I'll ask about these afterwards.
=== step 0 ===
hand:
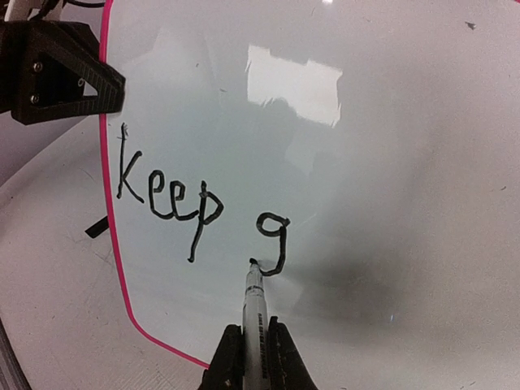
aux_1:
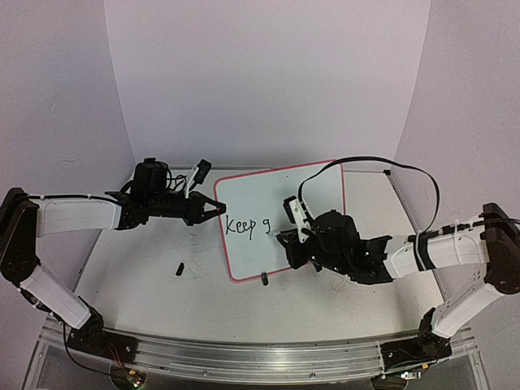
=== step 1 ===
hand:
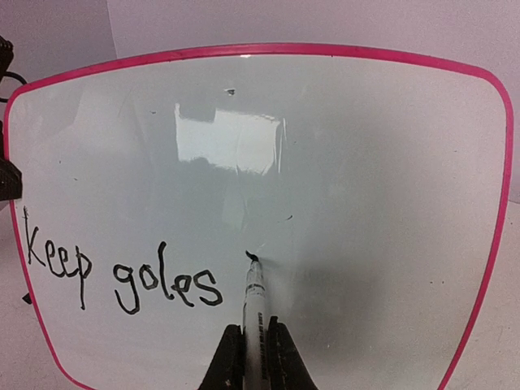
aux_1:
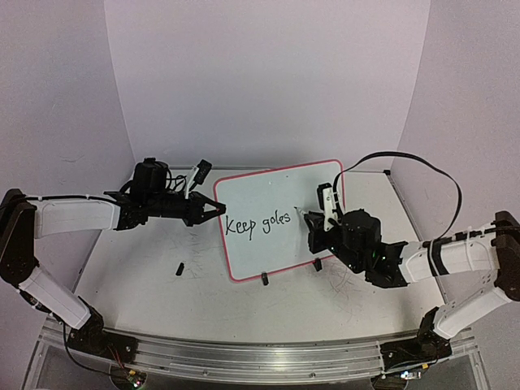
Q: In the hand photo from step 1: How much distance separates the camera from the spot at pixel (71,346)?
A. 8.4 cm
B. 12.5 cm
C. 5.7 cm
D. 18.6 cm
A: D
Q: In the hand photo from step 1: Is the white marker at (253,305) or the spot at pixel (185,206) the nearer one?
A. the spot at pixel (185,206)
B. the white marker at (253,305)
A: B
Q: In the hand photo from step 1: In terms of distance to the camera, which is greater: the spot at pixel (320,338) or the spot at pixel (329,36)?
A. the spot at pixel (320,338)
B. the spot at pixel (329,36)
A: B
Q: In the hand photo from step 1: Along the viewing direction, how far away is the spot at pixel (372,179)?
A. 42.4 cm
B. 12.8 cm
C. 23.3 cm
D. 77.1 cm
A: B
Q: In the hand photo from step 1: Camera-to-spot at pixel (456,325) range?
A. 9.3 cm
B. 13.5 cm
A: B
